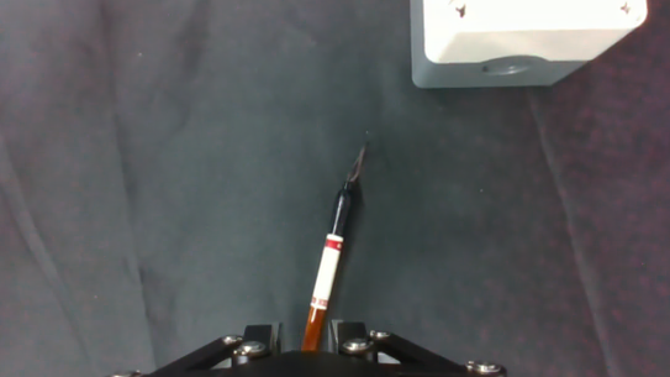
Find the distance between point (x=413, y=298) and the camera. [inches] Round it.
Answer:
11 inches
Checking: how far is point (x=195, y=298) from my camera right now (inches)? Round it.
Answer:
11 inches
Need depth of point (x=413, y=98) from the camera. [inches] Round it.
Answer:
11 inches
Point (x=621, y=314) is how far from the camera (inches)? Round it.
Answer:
11 inches
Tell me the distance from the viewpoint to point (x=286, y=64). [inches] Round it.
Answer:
11 inches
